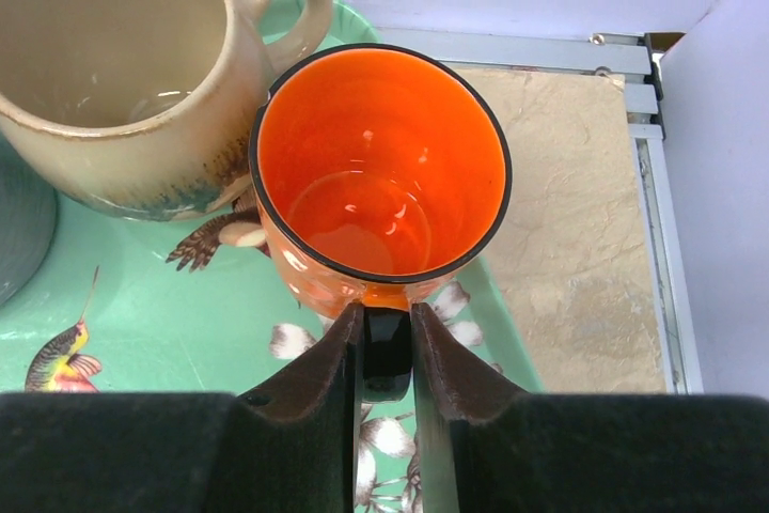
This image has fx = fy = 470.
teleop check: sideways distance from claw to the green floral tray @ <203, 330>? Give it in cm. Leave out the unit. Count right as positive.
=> -8.7
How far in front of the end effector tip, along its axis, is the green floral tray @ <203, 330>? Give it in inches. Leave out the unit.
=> 1.1
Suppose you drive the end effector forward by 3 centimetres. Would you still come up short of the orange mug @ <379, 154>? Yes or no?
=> Yes
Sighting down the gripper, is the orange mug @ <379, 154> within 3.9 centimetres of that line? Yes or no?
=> Yes
